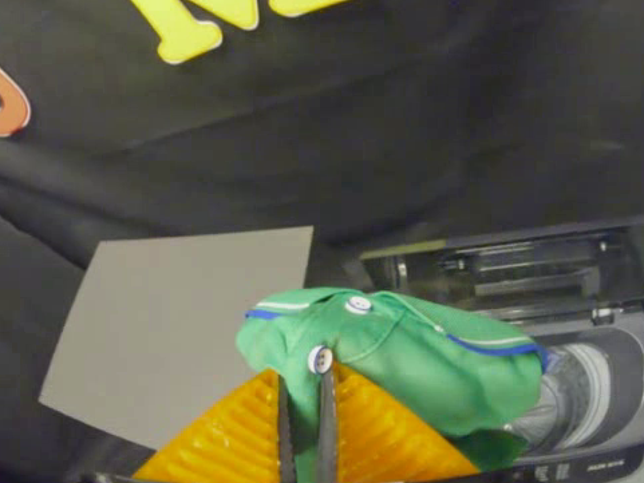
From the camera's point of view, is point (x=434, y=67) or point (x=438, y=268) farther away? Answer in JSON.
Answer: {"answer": "point (x=434, y=67)"}
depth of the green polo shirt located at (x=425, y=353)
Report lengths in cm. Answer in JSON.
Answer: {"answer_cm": 14.0}
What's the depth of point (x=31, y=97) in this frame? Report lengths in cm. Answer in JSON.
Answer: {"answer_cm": 63.8}
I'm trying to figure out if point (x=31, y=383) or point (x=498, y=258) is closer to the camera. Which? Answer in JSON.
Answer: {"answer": "point (x=498, y=258)"}
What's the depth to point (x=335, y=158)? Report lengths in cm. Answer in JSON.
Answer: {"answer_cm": 84.7}
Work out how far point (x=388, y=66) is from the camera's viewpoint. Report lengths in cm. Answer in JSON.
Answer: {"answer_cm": 61.2}
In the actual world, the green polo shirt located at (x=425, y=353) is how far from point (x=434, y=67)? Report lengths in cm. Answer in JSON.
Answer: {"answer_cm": 61.5}
